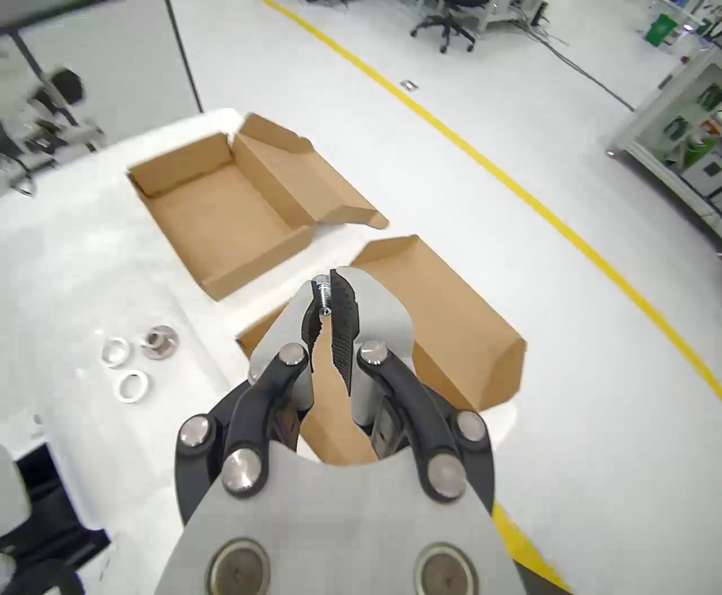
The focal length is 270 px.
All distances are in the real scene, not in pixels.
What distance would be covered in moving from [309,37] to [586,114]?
266.8cm

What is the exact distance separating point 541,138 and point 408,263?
2352mm

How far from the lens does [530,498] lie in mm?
1072

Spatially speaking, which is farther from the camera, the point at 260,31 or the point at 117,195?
the point at 260,31

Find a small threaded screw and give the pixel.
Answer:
[325,297]

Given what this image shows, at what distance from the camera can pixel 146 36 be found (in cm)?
66.2

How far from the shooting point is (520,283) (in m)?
1.47

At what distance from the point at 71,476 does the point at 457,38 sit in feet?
13.25

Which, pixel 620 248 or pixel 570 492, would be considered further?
pixel 620 248

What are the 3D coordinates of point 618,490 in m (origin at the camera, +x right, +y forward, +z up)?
(1.237, 1.080, -0.914)

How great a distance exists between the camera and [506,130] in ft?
6.74

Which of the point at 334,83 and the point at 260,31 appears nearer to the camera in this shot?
the point at 334,83

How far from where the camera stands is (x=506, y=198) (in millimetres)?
1727

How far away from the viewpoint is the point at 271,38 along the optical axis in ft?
7.26

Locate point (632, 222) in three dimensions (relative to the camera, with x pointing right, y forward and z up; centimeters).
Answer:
(205.6, 177.3, 47.7)

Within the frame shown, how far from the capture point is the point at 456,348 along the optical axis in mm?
476

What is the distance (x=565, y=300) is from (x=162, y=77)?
201.6cm

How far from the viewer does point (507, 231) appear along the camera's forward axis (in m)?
1.61
